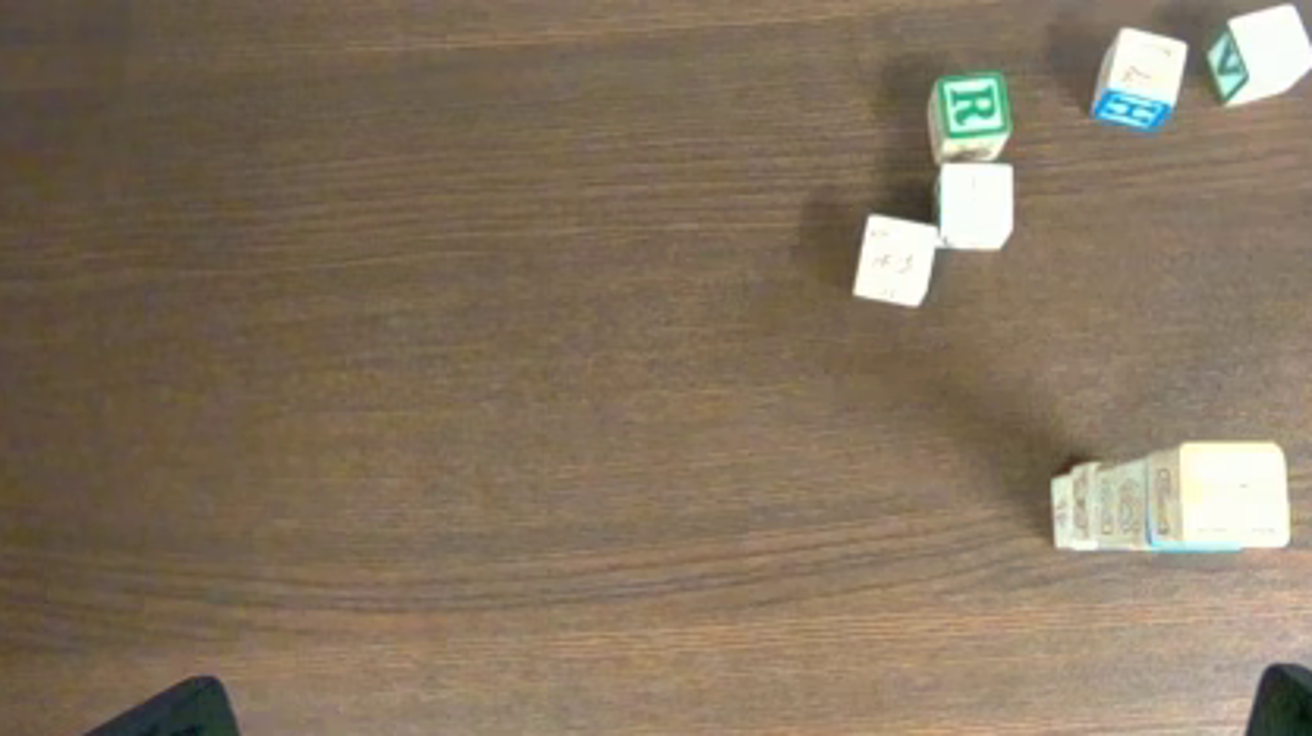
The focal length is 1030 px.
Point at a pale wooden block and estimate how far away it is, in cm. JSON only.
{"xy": [898, 243], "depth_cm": 43.9}
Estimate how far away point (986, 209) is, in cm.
44.1
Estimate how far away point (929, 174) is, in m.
0.48
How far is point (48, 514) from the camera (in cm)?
46.6
